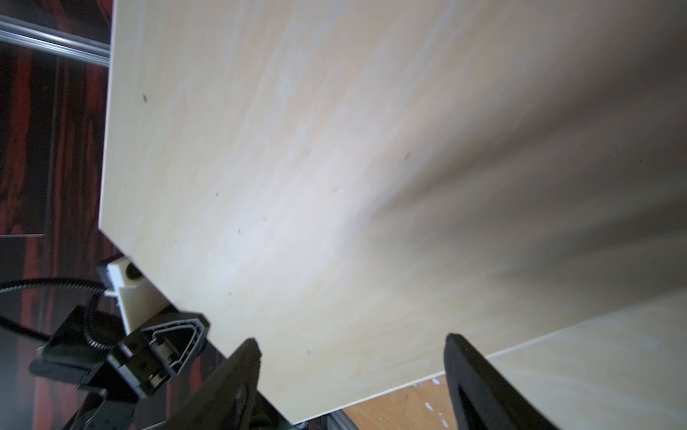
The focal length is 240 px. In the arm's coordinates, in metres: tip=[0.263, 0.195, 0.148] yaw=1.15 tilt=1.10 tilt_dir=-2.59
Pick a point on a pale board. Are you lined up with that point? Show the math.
Pale board: at (383, 175)
Spot straight below the gripper: (472, 317)
Offset right in the image: about -0.017 m
Offset up in the image: about 0.071 m
Image right, in the arm's axes = (cos(yaw), sin(yaw)) = (cos(1.15), sin(1.15)) = (0.408, 0.913)
Image up, in the arm's axes = (-sin(yaw), cos(yaw)) = (-0.913, 0.408)
Move = offset right * image right + offset up * image up = -0.017 * (0.408, 0.913) + 0.071 * (-0.913, 0.408) = (-0.072, 0.013) m
Target = tip + move = (0.263, 0.195) + (-0.072, 0.013) = (0.191, 0.208) m
Length of the move = sqrt((-0.072)^2 + 0.013^2) = 0.073 m
Lined up (within 0.02 m)? 0.073 >= 0.02, so no
